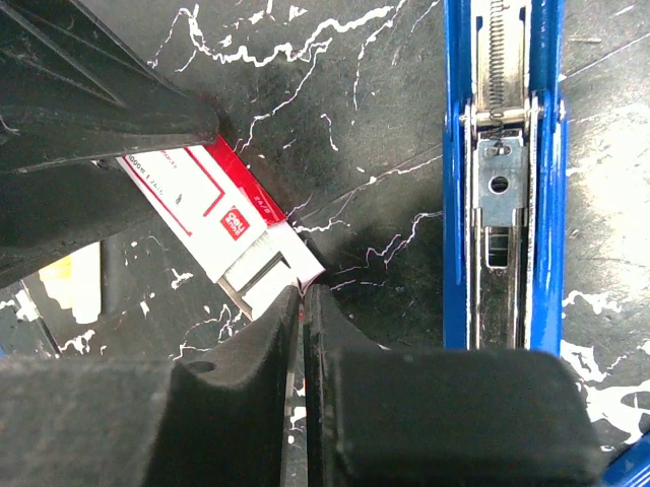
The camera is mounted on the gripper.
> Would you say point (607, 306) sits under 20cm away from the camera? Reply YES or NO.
YES
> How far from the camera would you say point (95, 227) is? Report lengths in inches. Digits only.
5.6
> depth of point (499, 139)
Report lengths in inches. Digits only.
3.7
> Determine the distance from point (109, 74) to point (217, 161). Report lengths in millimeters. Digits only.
42
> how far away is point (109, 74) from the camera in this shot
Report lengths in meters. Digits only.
0.119
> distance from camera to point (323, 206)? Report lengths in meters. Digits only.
0.146
